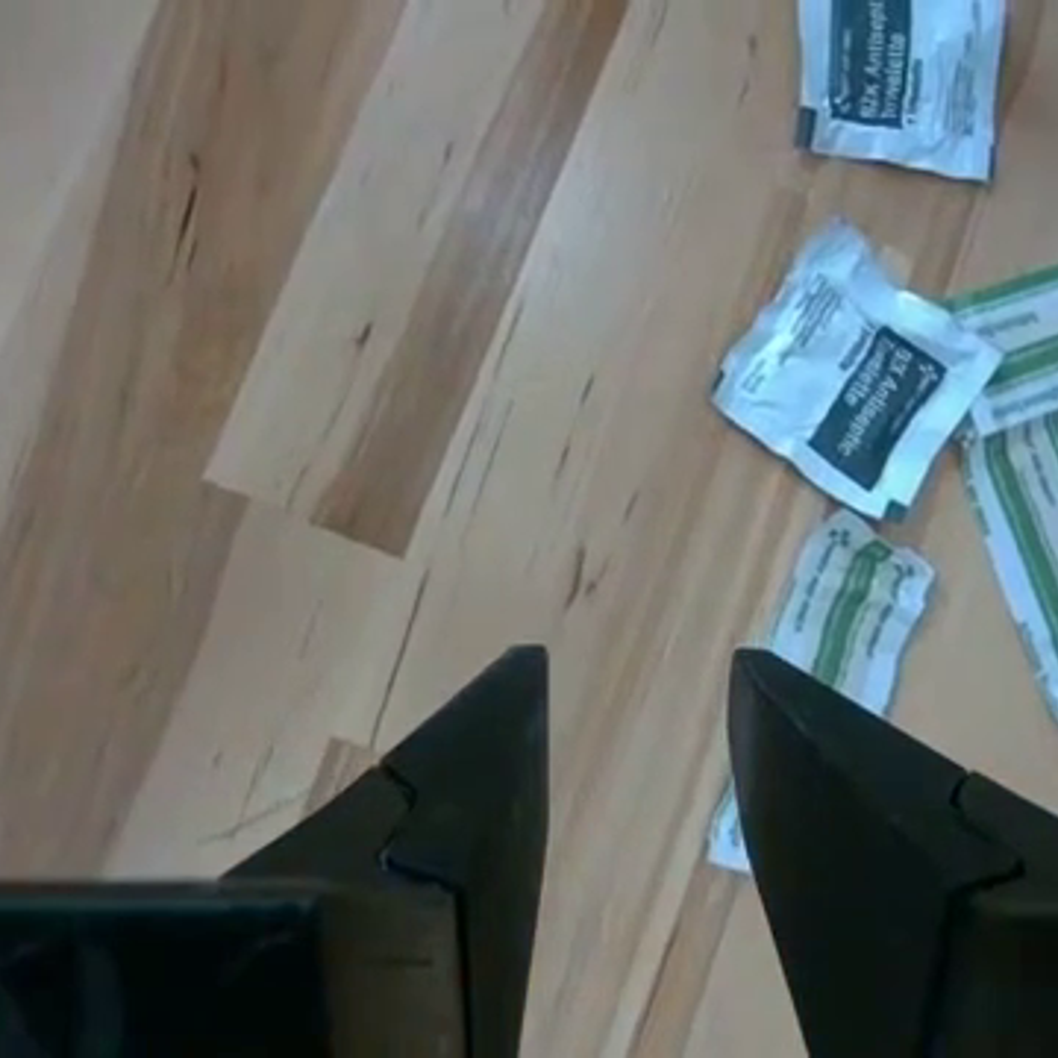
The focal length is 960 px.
Could you tell me the width of the white printed packet at (856, 368)?
Answer: About 2 in.
What's the distance from my viewpoint to the white printed packet at (856, 368)?
Answer: 9 in from the camera.
